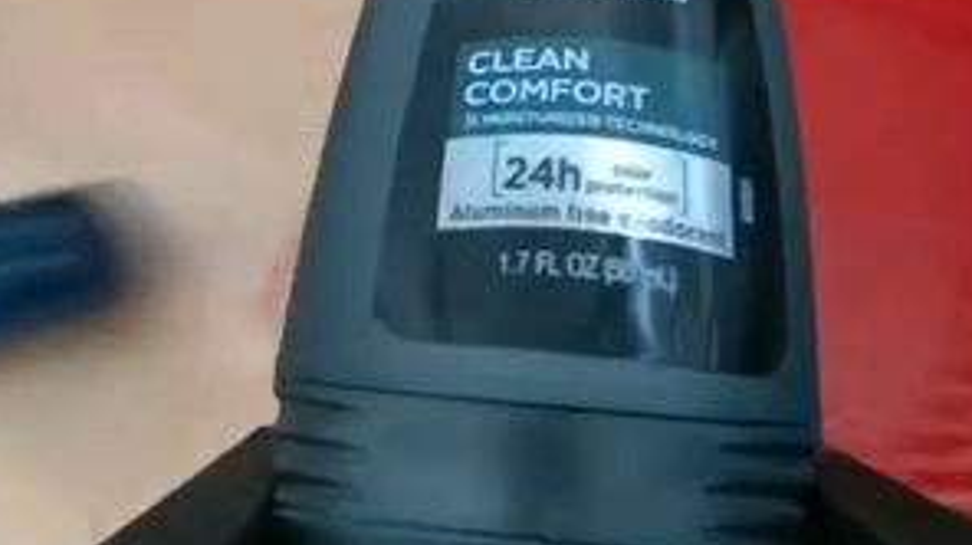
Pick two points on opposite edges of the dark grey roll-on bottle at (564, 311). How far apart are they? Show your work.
Actual size ≈ 4.3 cm
Edges: (290, 311), (809, 311)
Size in the image = 809 - 290 = 519 px
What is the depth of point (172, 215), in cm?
25.2
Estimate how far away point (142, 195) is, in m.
0.255
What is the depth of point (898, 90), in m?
0.213
